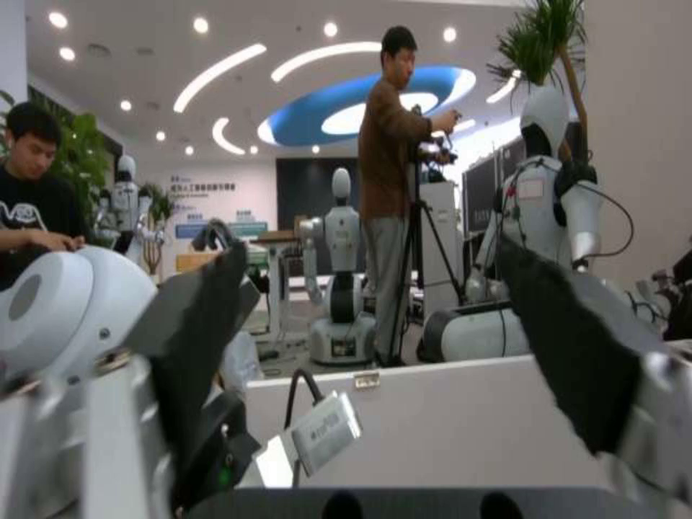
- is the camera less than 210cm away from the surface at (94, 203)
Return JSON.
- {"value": false}
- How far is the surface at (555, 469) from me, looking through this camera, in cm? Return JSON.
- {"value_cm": 69}
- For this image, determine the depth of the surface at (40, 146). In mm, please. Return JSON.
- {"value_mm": 1519}
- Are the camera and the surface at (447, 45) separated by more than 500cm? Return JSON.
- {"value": false}
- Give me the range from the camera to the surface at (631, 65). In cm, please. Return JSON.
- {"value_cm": 176}
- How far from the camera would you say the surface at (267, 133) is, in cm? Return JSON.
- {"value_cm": 549}
